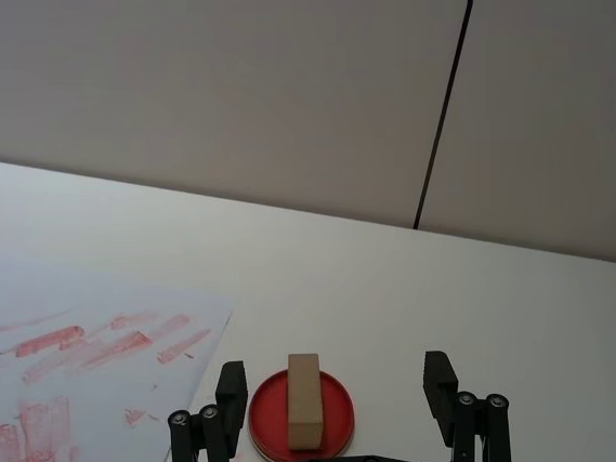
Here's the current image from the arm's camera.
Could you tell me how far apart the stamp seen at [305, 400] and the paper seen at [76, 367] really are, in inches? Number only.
6.4
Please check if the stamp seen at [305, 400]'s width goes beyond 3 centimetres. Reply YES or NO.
NO
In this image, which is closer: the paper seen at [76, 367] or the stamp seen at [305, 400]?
stamp
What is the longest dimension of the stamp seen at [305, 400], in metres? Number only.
0.054
